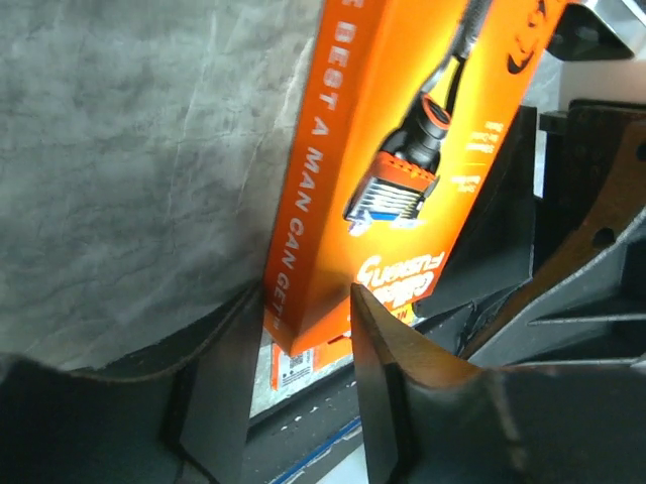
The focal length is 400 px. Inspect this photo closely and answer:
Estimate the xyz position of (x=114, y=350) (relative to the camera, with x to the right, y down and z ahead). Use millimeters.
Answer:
(-63, 32, 120)

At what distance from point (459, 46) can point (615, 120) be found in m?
0.088

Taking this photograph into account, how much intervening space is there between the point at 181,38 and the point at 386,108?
0.058m

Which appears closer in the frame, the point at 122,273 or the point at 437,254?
the point at 122,273

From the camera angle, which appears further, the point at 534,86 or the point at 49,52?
the point at 534,86

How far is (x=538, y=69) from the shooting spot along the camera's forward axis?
8.95 inches

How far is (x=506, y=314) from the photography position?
0.169m

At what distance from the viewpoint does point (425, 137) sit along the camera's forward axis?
133mm

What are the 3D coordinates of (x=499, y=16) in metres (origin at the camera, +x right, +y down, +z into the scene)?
(0.057, -0.073, 0.125)

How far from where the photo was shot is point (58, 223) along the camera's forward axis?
9.0 cm

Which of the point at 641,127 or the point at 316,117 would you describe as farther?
the point at 641,127

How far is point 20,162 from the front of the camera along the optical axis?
0.259 ft

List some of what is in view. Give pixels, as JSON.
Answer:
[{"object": "small pack", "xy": [298, 365]}]

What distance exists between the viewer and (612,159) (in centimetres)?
16.6

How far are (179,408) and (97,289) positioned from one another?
0.059m

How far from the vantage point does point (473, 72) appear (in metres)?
0.131

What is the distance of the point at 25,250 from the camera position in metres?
0.088

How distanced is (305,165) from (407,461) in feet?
0.290
